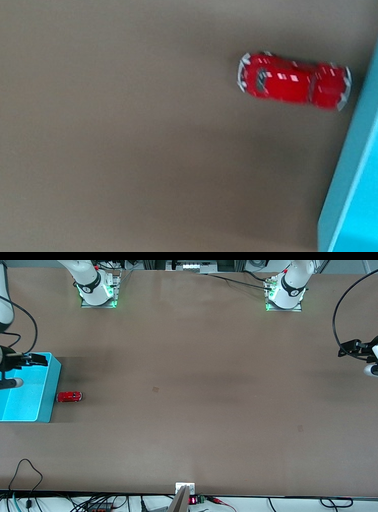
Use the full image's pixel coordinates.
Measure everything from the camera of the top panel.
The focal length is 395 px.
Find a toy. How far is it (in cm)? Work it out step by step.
Position in the image: (294, 80)
Endpoints: (238, 71), (350, 91)
Span in the image = √((350 − 238)² + (91 − 71)²) = 114 px
True span ≈ 11.8 cm
Distance from the camera = focal length × true span / span in the image = 395 × 11.8 / 114 = 40.9 cm
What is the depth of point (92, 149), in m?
0.471
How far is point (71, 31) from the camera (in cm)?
42.0
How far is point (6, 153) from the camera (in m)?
0.480
